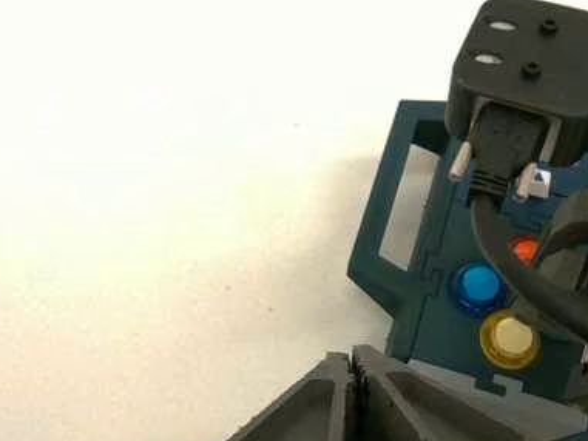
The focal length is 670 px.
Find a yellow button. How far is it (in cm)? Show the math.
Position in the image: (511, 340)
Edges: (482, 323), (533, 360)
Size in the image = sqrt((533 - 482)^2 + (360 - 323)^2) = 63 px
Real size ≈ 3.4 cm
Distance from the camera = focal length * real size / size in the image = 670 * 3.4 / 63 = 36.2 cm
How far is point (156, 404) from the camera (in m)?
0.439
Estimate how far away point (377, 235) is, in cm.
38.9
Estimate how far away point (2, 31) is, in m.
0.541
